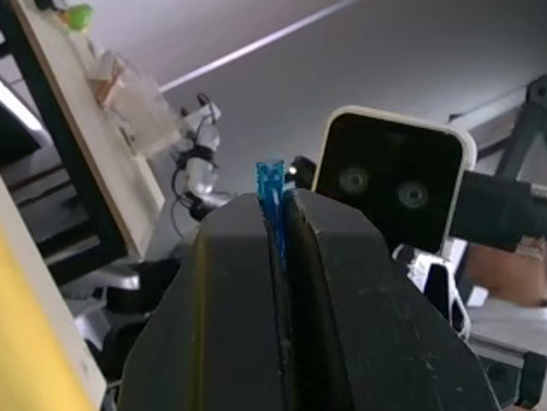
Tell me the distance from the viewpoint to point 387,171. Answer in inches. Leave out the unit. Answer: 8.3
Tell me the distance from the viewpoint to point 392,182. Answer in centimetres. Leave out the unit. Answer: 21.1
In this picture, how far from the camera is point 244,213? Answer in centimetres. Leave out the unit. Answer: 8.6
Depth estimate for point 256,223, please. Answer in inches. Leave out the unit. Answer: 3.2
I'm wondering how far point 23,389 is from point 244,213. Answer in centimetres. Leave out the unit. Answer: 42.4
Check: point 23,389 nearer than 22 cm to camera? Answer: No.
